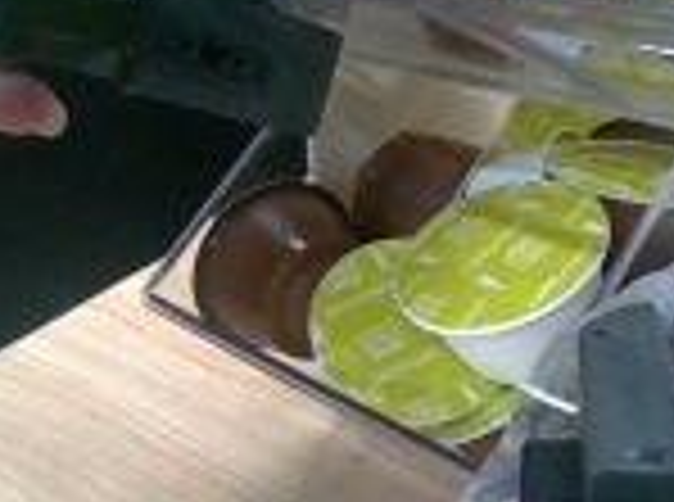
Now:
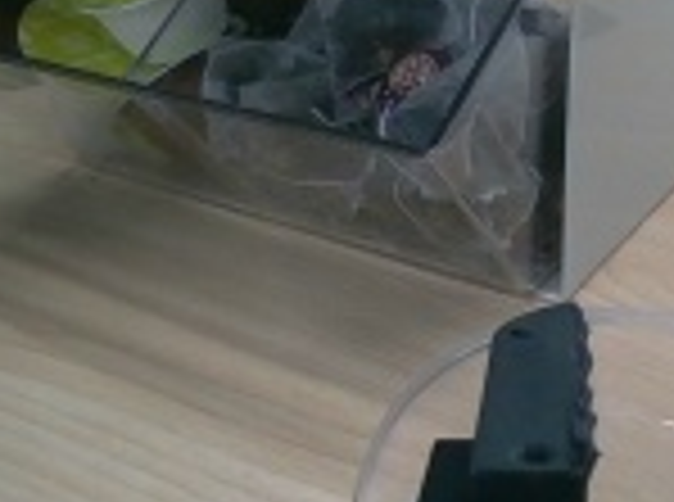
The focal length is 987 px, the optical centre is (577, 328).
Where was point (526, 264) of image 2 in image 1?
out of view
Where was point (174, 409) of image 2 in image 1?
out of view
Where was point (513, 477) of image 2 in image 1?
on the gripper
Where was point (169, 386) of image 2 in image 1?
out of view
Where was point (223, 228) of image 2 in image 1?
out of view
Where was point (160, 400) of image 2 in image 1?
out of view
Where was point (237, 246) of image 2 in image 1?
out of view
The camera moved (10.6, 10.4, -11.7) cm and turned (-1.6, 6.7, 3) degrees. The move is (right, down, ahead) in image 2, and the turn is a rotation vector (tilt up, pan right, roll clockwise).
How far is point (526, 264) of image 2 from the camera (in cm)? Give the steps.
Same point in image 1: out of view, so can't triangulate
Depth ≈ 31.9 cm
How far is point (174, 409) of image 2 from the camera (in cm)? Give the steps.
Same point in image 1: out of view, so can't triangulate
Depth ≈ 30.2 cm
